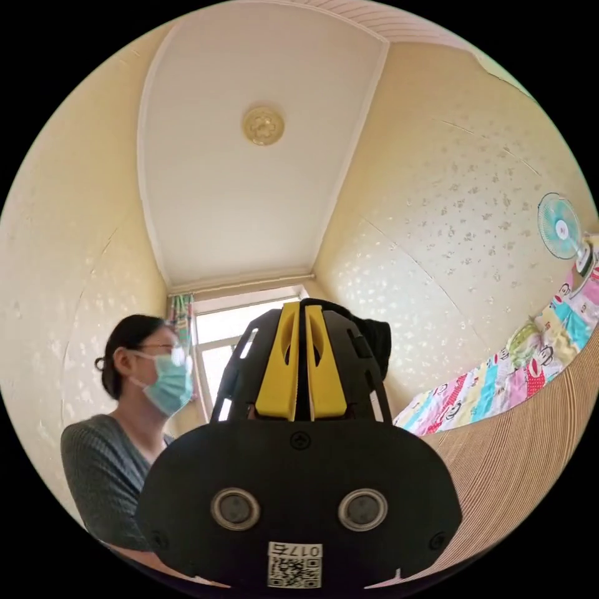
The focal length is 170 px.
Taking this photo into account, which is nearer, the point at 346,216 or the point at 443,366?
the point at 443,366

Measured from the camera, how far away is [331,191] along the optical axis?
2199 millimetres

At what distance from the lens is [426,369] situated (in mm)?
1511

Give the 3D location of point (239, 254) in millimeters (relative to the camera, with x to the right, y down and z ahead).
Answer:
(-867, -775, 2457)

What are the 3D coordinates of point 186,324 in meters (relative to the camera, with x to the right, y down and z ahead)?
(-1.439, 0.235, 1.997)

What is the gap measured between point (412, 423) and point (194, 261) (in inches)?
121.76

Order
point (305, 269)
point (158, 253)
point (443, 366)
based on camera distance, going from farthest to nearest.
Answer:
1. point (305, 269)
2. point (158, 253)
3. point (443, 366)

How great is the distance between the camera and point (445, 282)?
1.239 meters

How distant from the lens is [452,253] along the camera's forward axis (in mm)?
1123

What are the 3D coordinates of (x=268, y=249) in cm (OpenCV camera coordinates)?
(-46.0, -87.7, 261.7)

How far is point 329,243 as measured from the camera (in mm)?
2664

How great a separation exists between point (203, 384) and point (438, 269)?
283.6 cm

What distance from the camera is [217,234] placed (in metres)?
2.069

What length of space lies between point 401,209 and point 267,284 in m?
2.232

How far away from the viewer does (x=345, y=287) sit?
2541 mm

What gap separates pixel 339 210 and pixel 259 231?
3.936 feet

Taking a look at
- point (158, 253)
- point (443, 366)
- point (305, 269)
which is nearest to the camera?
point (443, 366)

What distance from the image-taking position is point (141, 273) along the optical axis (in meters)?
1.387

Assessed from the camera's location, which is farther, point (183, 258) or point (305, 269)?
point (305, 269)

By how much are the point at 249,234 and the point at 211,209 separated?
25.43 inches

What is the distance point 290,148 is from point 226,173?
31.01 inches

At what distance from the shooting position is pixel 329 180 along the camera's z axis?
6.691 feet
